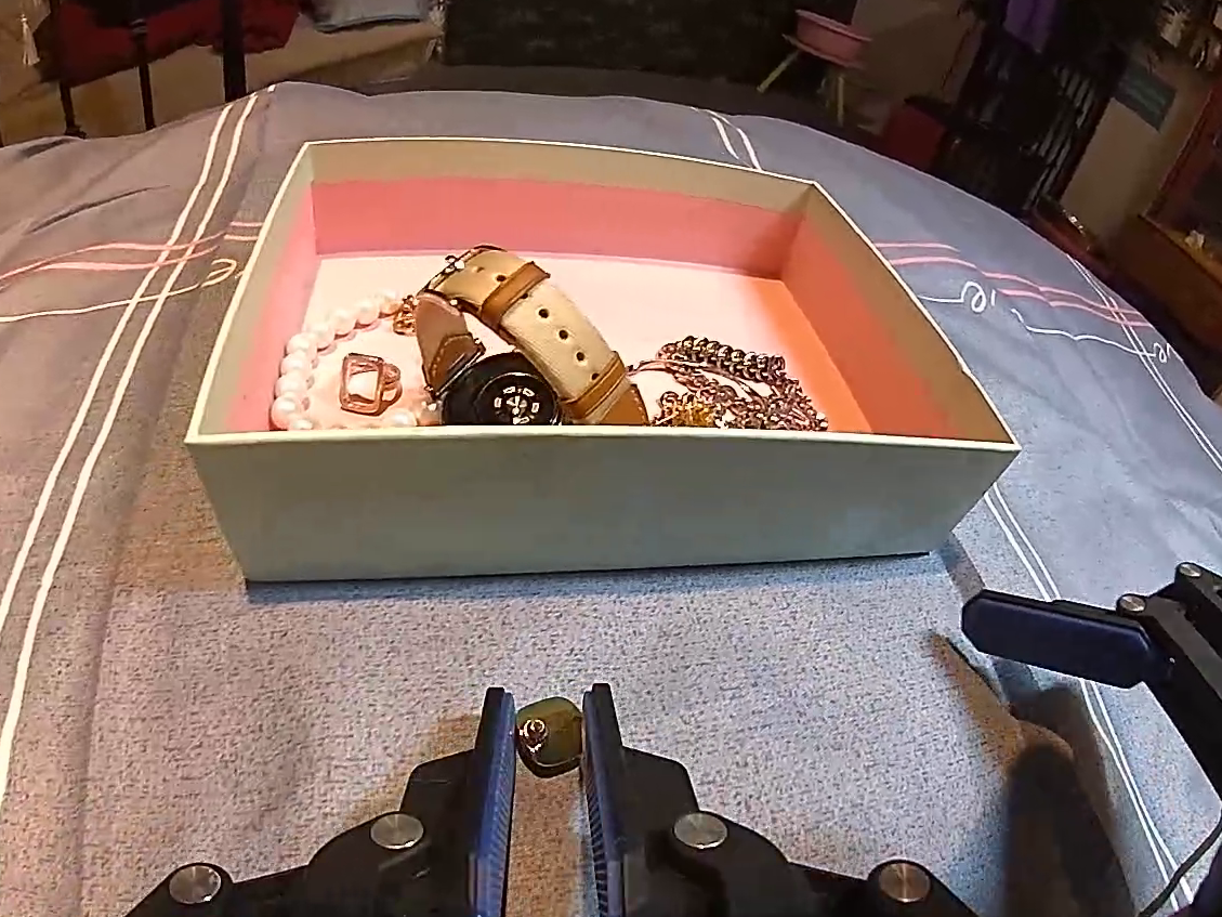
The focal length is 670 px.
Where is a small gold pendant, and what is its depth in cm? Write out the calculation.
Pixel: (547, 744)
Opposite edges: (549, 697), (549, 777)
Apparent size = 777 - 697 = 80 px
Physical size ≈ 1.6 cm
Distance from the camera = focal length × physical size / apparent size = 670 × 1.6 / 80 = 13.4 cm
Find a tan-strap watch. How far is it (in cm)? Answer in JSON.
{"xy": [525, 349], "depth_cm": 13.1}
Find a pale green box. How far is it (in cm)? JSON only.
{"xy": [606, 500], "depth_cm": 13.9}
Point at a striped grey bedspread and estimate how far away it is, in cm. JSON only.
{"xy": [11, 565], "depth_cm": 14.3}
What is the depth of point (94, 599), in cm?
14.2
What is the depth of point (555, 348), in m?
0.132
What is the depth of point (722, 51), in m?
2.172
